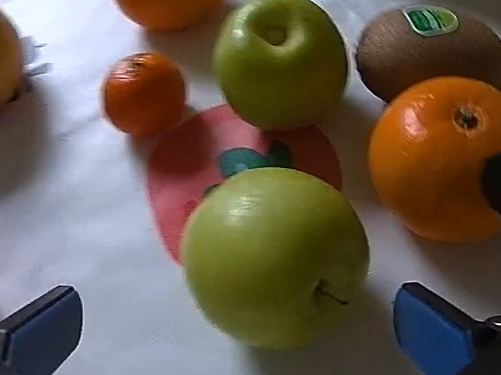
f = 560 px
What's the spatial distance between the green apple near <274, 250> and the kiwi near <414, 43> in centimetres? Answer: Approximately 10.2 centimeters.
What width must the gripper clear to close on the green apple near <274, 250> in centimetres? Answer: It measures about 5.2 centimeters.
Quick one: the kiwi near <414, 43> or the green apple near <274, 250>, which is farther out from the camera? Answer: I'd go with the kiwi.
